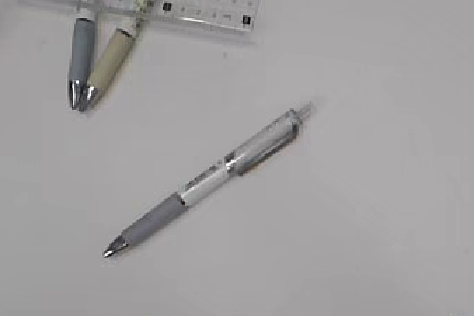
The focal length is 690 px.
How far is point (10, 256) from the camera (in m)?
0.409
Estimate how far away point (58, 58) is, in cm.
43.1
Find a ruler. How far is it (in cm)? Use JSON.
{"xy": [197, 6], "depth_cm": 42.1}
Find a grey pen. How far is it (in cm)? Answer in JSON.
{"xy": [285, 128], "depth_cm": 40.0}
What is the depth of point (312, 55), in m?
0.417
